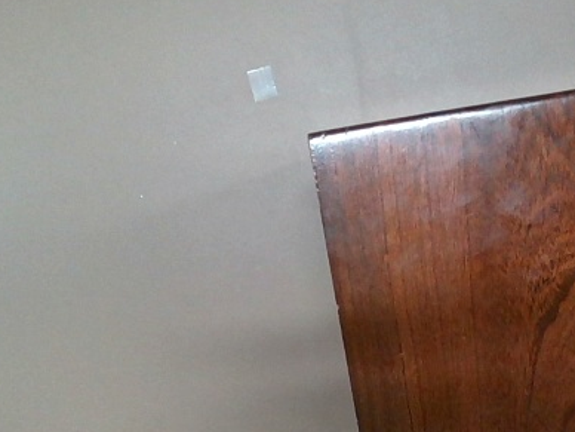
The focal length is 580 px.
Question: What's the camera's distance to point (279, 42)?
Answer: 0.574 m

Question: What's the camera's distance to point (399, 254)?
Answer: 0.363 m

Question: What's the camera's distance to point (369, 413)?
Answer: 0.372 m

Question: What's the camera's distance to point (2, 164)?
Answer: 0.626 m

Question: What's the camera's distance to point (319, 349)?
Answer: 0.587 m

